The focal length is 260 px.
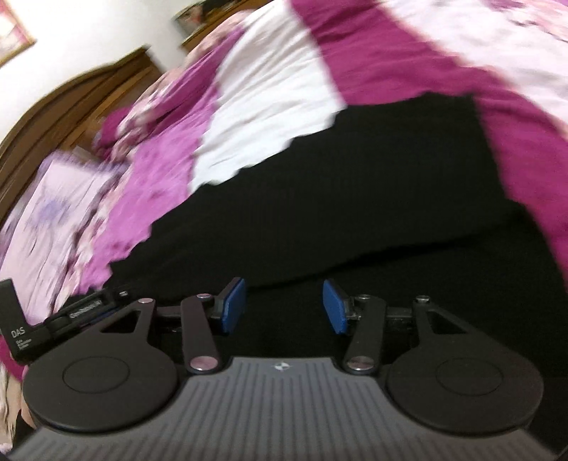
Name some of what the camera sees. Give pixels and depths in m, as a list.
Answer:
- wooden headboard [71, 103]: 1.041 m

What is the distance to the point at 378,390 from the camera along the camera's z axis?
0.045m

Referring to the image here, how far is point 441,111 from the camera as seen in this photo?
20.0 centimetres

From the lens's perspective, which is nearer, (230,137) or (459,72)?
(459,72)

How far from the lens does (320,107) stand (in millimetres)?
359

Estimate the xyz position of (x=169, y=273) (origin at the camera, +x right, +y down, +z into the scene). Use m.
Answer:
(-0.139, 0.063, 0.299)

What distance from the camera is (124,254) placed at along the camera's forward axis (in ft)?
1.471

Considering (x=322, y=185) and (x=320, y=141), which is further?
(x=320, y=141)

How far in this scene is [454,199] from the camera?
159mm

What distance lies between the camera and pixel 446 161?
180 mm

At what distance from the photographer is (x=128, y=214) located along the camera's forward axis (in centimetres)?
54.2

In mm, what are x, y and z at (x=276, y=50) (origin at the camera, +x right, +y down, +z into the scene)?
(-16, -405, 536)

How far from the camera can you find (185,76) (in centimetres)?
71.1

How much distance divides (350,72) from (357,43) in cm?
11.2

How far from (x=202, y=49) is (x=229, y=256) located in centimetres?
91.8

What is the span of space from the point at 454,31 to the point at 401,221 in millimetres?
368

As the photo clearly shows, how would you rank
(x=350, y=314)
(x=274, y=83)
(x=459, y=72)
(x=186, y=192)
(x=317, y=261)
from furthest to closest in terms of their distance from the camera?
(x=274, y=83)
(x=186, y=192)
(x=459, y=72)
(x=317, y=261)
(x=350, y=314)

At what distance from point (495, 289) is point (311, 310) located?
0.125 m
